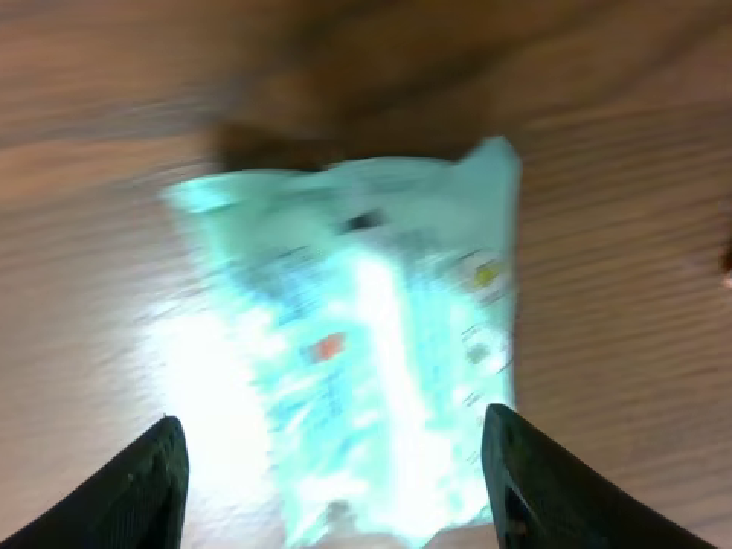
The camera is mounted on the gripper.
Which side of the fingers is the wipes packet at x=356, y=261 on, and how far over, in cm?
right 0.8 cm
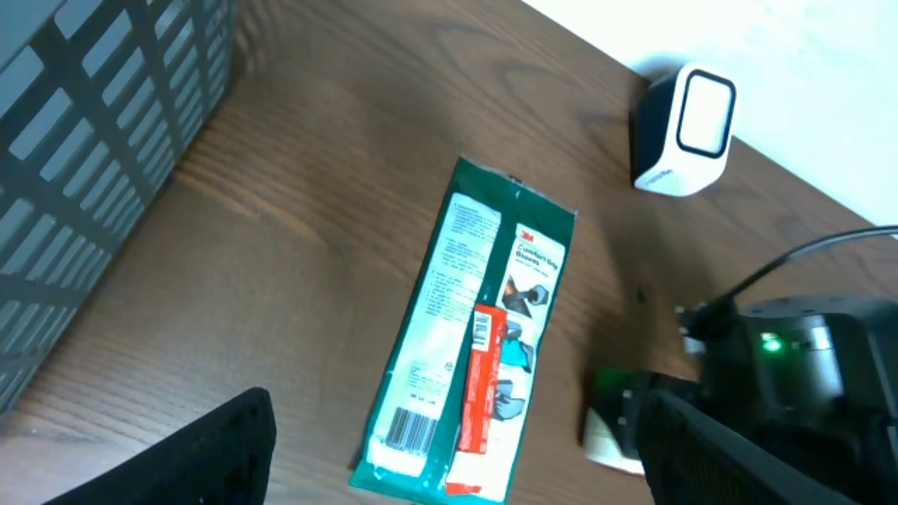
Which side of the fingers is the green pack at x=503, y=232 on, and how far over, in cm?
right 4.8 cm
